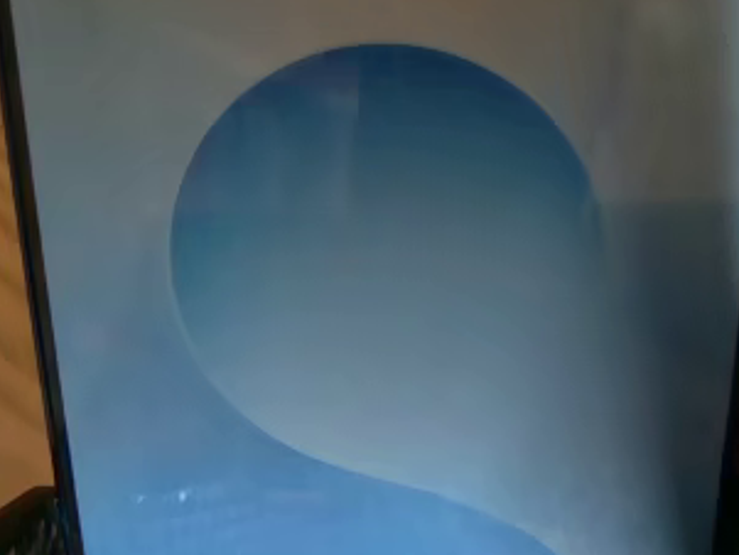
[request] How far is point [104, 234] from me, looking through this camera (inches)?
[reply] Depth: 3.2 inches.
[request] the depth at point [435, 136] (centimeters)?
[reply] The depth is 7.8 centimeters.
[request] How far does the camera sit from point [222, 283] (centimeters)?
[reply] It's about 8.3 centimeters away.
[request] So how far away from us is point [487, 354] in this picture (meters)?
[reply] Approximately 0.084 meters.
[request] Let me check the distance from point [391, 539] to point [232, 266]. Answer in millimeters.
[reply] Roughly 35 millimeters in a straight line.
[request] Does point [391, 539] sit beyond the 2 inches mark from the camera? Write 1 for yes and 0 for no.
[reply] 1
